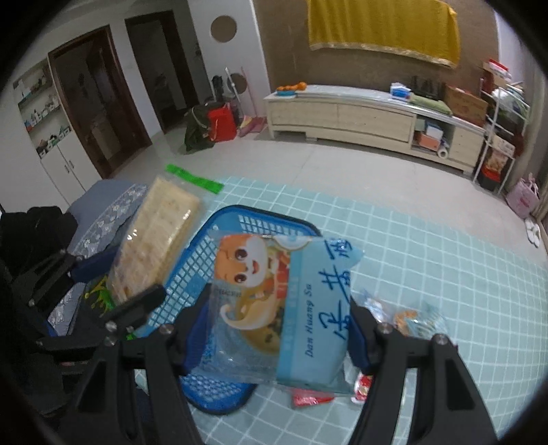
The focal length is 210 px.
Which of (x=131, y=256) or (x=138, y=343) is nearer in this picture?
(x=138, y=343)

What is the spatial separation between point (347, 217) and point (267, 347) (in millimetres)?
378

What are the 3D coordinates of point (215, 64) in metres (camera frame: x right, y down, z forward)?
(-0.563, -1.578, 1.436)

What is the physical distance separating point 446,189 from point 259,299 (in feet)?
4.681

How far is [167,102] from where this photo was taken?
2795mm

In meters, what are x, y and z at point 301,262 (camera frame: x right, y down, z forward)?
(0.013, 0.015, 0.105)

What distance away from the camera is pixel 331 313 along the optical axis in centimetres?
9.2

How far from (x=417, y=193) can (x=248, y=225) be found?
111.0cm

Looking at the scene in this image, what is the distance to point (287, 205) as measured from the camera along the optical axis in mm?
472

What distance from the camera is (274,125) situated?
1.490m

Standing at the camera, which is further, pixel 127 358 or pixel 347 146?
pixel 347 146

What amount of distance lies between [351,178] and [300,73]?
102.1cm

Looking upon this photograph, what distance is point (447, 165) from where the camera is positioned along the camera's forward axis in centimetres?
110.9

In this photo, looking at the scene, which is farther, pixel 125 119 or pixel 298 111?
pixel 125 119

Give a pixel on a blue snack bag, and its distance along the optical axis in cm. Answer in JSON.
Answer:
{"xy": [291, 308], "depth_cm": 9.6}

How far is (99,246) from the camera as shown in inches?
19.49

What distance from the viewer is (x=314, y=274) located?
10.1 cm

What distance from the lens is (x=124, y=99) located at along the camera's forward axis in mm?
1653
